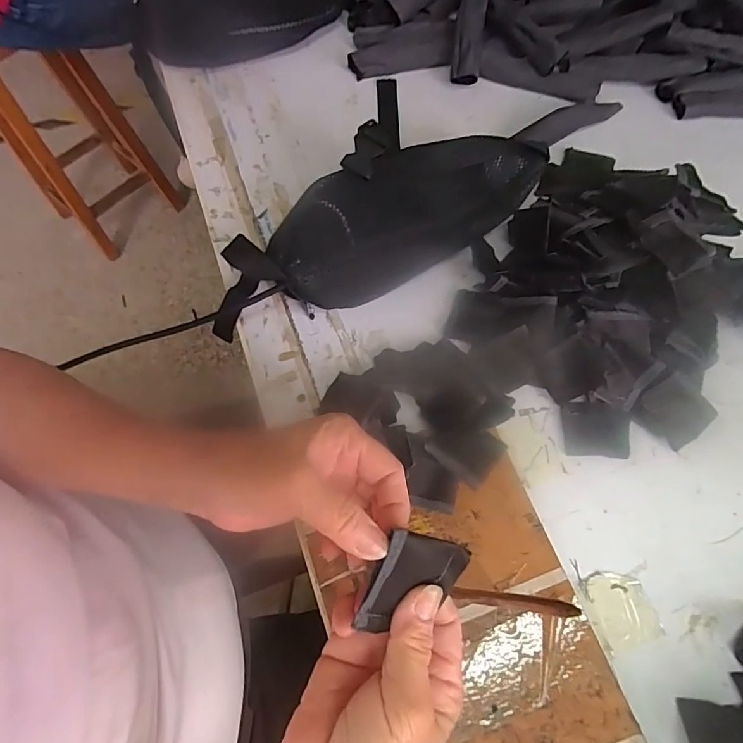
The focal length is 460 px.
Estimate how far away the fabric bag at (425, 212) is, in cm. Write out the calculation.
Endpoints: (288, 293), (547, 149)
True size: about 27.9 cm
Size in pixels = sqrt((547 - 288)^2 + (293 - 149)^2) = 296 px
Distance = focal length * true size / size in pixels = 460 * 27.9 / 296 = 43.4 cm
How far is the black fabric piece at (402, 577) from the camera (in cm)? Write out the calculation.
Endpoints: (429, 536), (375, 634)
True size: about 5.5 cm
Size in pixels = sqrt((429 - 375)^2 + (634 - 536)^2) = 112 px
Distance = focal length * true size / size in pixels = 460 * 5.5 / 112 = 22.6 cm
